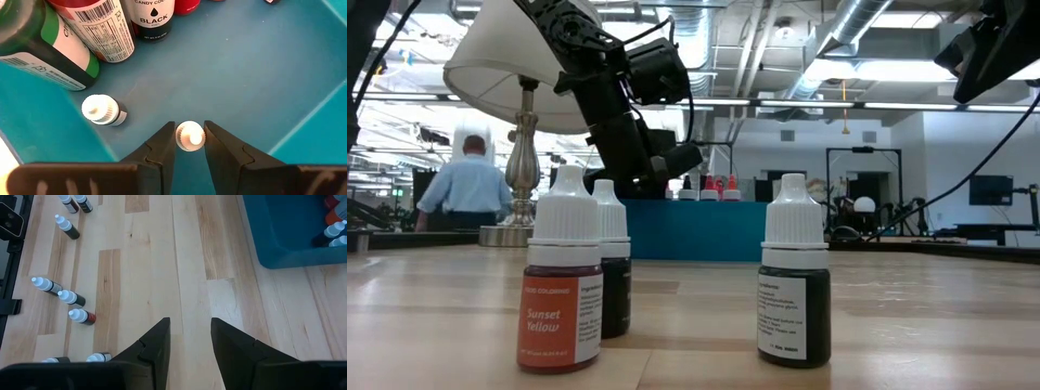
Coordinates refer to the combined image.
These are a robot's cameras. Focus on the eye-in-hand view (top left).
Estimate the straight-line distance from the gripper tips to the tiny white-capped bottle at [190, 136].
Something like 2 centimetres.
